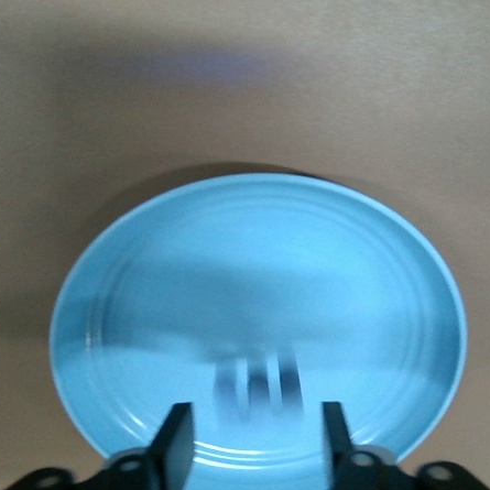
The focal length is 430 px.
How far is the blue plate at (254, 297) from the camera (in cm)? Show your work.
Real span ≈ 19.1 cm
Edge pixels: (77, 425), (435, 251)
Apparent span = √((435 - 77)² + (425 - 251)²) = 398 px
Distance = focal length × real span / apparent span = 430 × 19.1 / 398 = 20.6 cm
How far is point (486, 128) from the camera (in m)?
0.184
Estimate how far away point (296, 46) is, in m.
0.166
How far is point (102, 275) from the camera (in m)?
0.189
